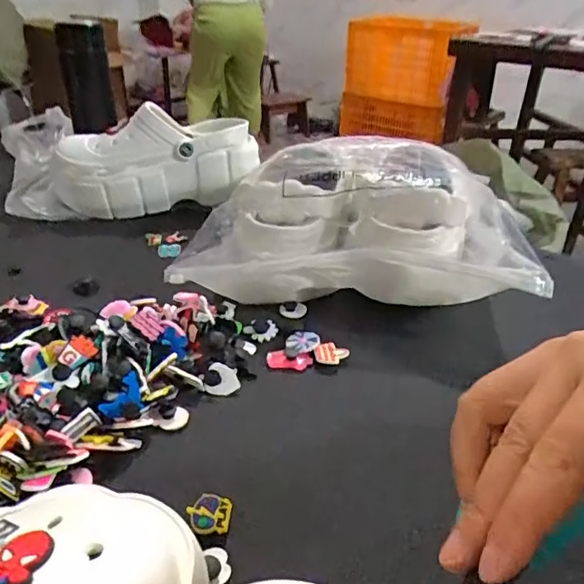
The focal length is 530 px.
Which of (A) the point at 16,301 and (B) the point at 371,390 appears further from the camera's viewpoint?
(A) the point at 16,301

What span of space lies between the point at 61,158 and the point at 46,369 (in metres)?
0.346

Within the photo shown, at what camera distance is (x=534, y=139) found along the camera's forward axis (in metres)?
2.258

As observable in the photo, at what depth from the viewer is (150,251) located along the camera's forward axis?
56.7 centimetres

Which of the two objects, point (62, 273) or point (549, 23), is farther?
point (549, 23)

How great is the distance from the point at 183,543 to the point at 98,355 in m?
0.177

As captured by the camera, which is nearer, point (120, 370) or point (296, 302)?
point (120, 370)

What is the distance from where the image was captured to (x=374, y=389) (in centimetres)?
39.3

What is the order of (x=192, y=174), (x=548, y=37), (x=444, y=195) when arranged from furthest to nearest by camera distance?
(x=548, y=37), (x=192, y=174), (x=444, y=195)

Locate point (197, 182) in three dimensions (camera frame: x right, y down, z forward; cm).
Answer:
(-11.3, -13.1, 64.0)

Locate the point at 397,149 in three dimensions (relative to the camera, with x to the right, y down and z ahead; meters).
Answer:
(0.100, -0.135, 0.505)

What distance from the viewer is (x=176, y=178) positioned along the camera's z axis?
0.633m

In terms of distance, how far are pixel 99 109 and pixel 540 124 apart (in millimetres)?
2236

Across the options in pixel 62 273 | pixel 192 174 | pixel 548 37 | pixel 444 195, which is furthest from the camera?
pixel 548 37

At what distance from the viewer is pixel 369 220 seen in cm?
44.7

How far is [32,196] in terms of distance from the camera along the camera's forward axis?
600 mm

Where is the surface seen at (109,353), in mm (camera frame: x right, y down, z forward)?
(-127, 43, 369)

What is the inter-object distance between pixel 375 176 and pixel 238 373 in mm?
195

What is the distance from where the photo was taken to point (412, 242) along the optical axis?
0.437 metres

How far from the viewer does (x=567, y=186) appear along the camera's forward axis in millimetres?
2150

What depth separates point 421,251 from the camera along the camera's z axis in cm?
43.1

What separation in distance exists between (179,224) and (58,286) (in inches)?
7.68

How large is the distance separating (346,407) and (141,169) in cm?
39.2
